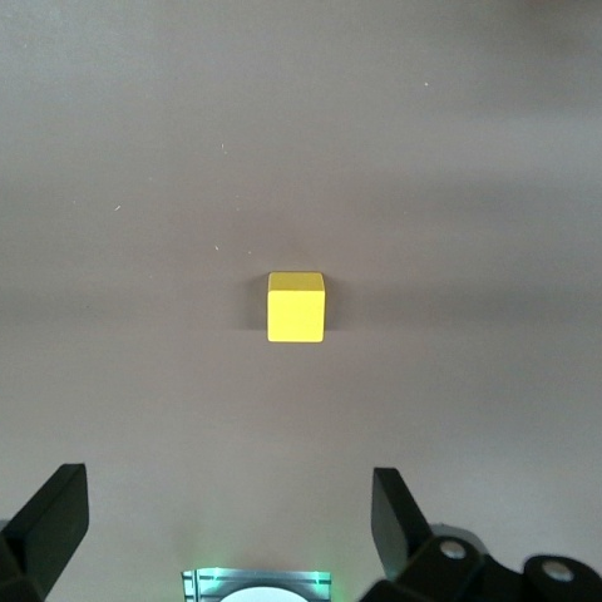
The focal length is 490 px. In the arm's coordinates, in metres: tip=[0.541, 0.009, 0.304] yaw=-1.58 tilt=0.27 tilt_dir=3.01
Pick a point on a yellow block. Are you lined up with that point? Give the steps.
Yellow block: pixel (295, 301)
Where the gripper would land: (261, 241)
Gap right in the picture: about 0.030 m
Gap up in the picture: about -0.039 m
Picture right, in the arm's axes = (cos(yaw), sin(yaw)) = (cos(-1.58), sin(-1.58)) = (-0.009, -1.000)
Picture up, in the arm's axes = (-sin(yaw), cos(yaw)) = (1.000, -0.009)
Move = gap right * picture right + gap up * picture up = 0.030 * (-0.009, -1.000) + (-0.039) * (1.000, -0.009) = (-0.039, -0.030) m
Target = tip + move = (0.541, 0.009) + (-0.039, -0.030) = (0.502, -0.021) m
Length of the move = sqrt((-0.039)^2 + (-0.030)^2) = 0.049 m
Lined up (within 0.02 m)? 0.049 >= 0.02, so no
